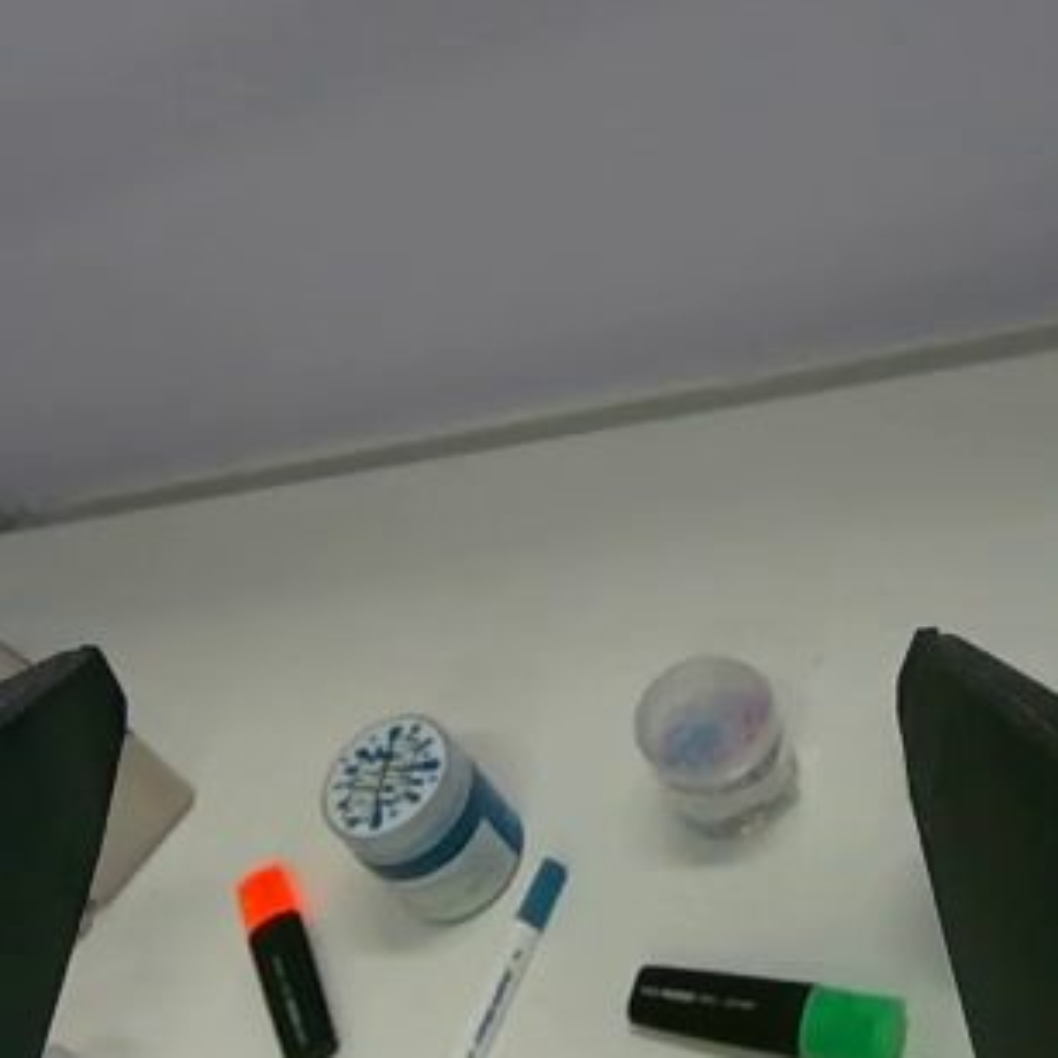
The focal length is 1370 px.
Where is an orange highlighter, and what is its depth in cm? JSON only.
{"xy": [277, 932], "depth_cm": 61.1}
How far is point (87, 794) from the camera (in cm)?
13.9
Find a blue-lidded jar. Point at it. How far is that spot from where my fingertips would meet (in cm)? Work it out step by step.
Where the fingertips would meet: pixel (506, 673), depth: about 14.9 cm
Blue-lidded jar: pixel (415, 804), depth: about 55.5 cm
Ahead = object depth - fingertip depth = 55.5 - 14.9 = 40.6 cm
Right of the fingertips: about -5.2 cm
Down from the fingertips: about 10.6 cm
Straight-line distance = sqrt(ahead^2 + right^2 + down^2) = sqrt(40.6^2 + (-5.2)^2 + 10.6^2) = 42.3 cm
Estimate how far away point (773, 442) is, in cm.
72.4
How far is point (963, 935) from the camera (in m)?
0.128
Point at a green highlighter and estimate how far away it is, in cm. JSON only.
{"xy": [828, 1028], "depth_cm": 47.0}
